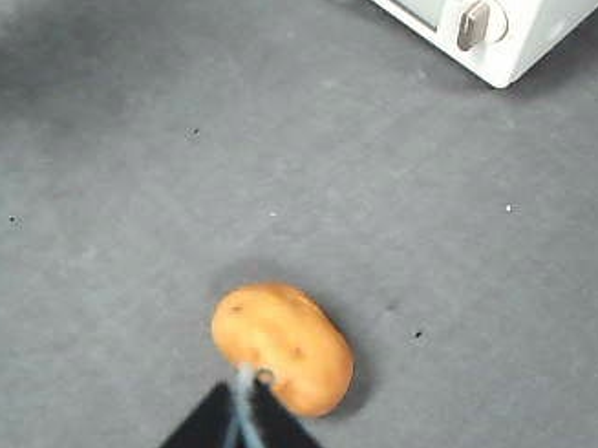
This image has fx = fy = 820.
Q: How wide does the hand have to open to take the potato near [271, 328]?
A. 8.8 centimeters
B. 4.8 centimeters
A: B. 4.8 centimeters
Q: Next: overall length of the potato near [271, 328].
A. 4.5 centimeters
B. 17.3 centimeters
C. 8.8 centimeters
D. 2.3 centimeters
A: C. 8.8 centimeters
